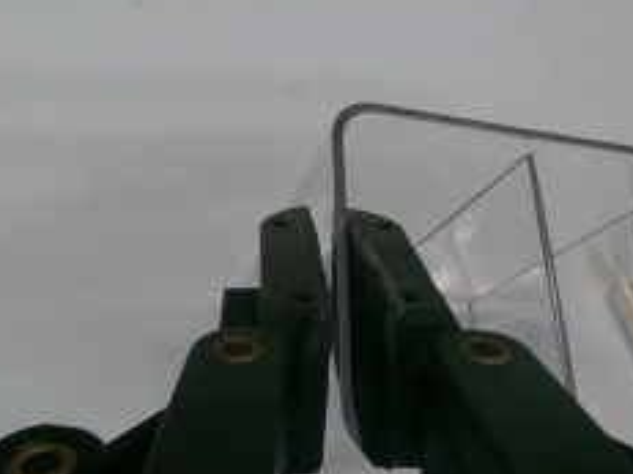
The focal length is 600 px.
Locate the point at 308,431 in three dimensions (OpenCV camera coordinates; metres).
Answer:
(-0.001, 0.027, 0.081)

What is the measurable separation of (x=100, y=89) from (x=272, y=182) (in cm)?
6.7

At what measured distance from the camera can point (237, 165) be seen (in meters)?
0.211

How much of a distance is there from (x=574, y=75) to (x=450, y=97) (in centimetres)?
7.5

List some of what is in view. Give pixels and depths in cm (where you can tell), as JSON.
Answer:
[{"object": "thin clear wall", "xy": [335, 267]}, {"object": "organizer", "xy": [593, 283], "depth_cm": 25.6}]

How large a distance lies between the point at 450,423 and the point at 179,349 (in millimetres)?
129

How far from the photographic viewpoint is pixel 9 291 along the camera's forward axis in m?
0.171

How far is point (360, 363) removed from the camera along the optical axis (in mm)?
92

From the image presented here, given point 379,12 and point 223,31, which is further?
point 379,12

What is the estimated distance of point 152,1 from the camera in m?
0.218

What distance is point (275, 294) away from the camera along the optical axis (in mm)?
88

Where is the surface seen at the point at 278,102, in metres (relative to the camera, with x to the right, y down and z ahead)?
(-0.015, -0.051, 0.226)

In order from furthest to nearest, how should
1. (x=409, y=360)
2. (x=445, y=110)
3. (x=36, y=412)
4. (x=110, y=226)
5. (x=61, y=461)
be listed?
(x=445, y=110), (x=110, y=226), (x=36, y=412), (x=409, y=360), (x=61, y=461)

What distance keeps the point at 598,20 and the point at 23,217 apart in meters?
0.287

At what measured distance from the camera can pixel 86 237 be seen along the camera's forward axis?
0.604 feet

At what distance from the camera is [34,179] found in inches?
7.21

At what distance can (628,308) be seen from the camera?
0.853 feet

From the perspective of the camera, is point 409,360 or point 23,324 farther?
point 23,324
